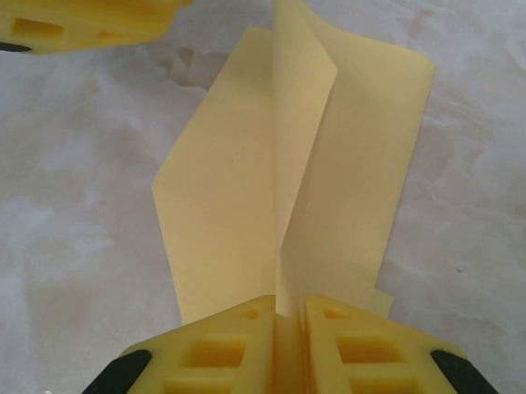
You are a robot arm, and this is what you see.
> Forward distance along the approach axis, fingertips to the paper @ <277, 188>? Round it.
6 cm
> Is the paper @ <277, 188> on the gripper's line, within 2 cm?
Yes
